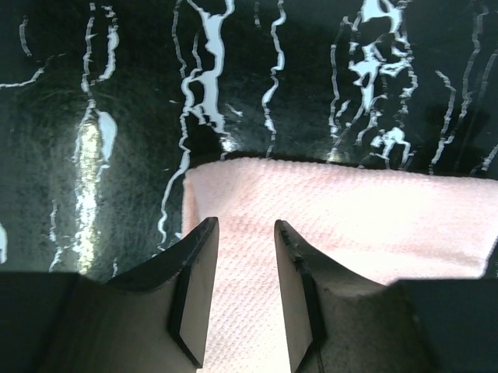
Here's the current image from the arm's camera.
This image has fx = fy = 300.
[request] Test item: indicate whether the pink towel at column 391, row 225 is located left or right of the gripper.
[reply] Right.
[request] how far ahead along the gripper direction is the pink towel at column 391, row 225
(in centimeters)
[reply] 4.2 centimeters.
